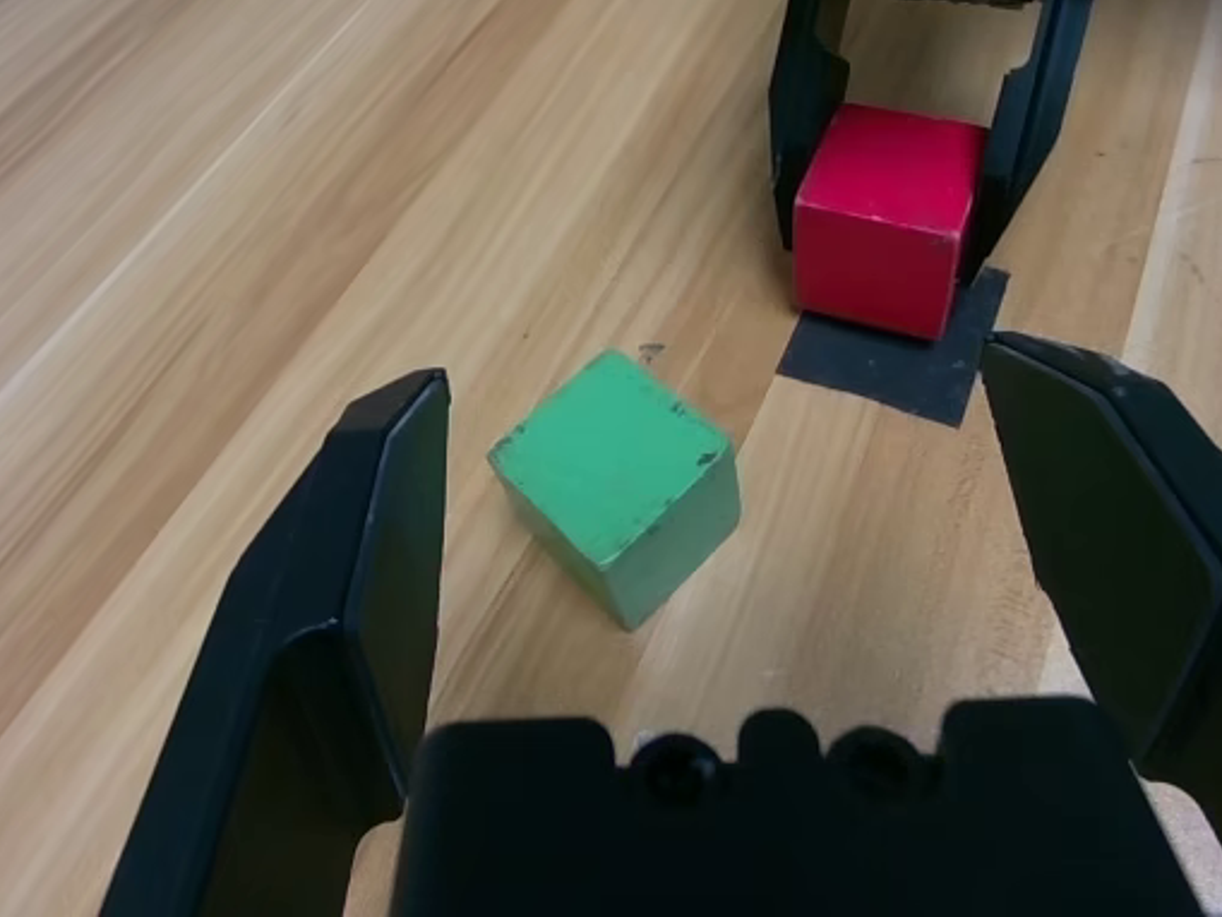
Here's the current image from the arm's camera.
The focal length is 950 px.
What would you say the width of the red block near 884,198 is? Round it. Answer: approximately 0.04 m
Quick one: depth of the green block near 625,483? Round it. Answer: approximately 0.20 m
